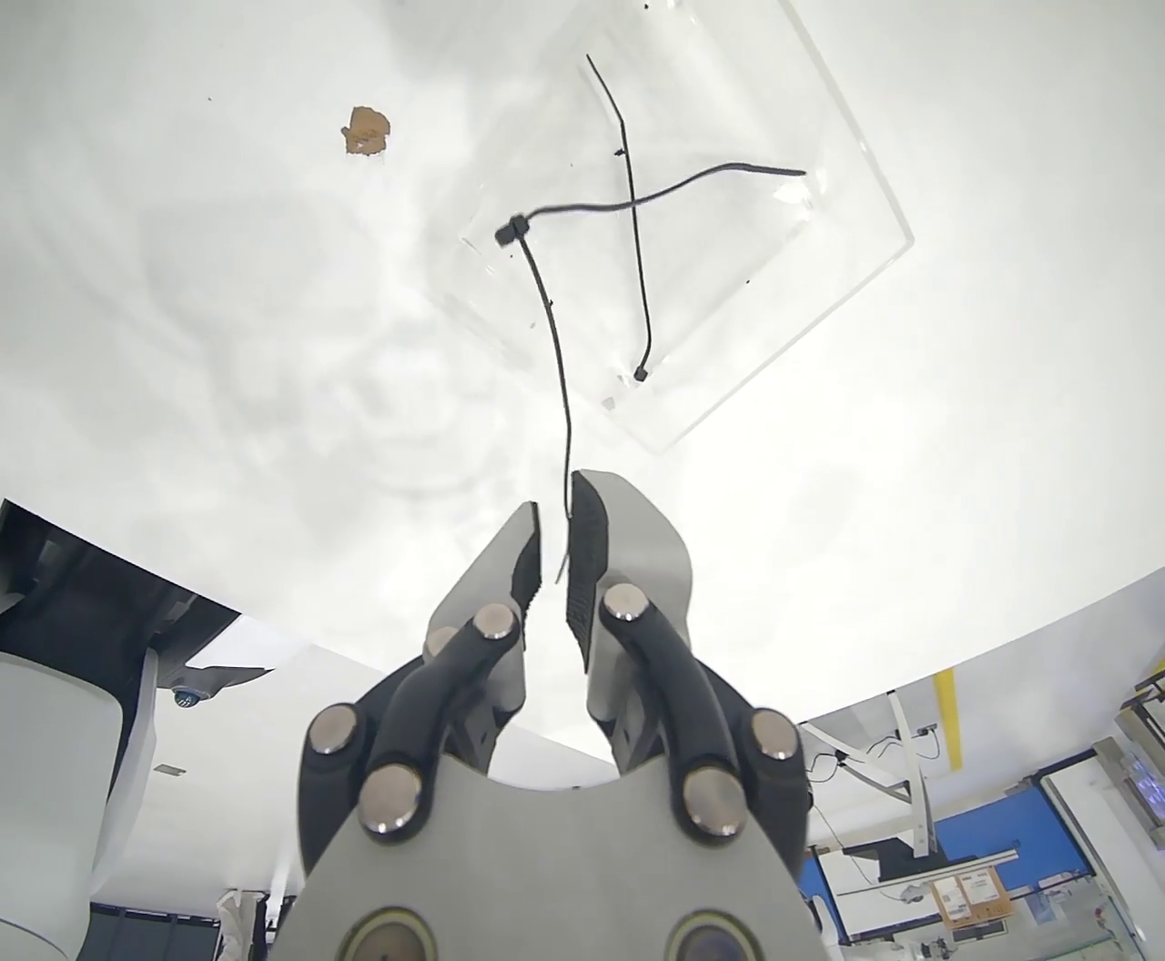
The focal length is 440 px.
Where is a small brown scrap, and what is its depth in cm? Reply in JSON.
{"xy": [369, 134], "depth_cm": 12.1}
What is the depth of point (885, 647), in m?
0.36
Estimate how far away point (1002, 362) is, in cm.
19.0
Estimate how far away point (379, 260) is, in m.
0.14
